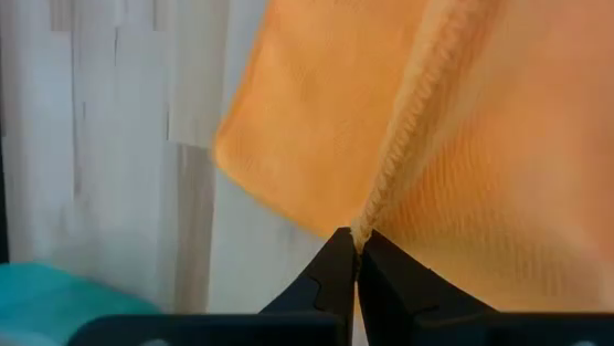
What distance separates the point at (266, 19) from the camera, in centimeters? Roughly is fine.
17 cm

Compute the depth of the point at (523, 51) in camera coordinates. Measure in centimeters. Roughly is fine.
12 cm

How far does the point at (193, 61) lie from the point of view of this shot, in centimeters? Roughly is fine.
20 cm

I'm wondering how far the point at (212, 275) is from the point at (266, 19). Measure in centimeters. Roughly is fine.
15 cm

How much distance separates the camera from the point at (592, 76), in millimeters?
116 mm

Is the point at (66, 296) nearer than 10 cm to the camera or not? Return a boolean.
False

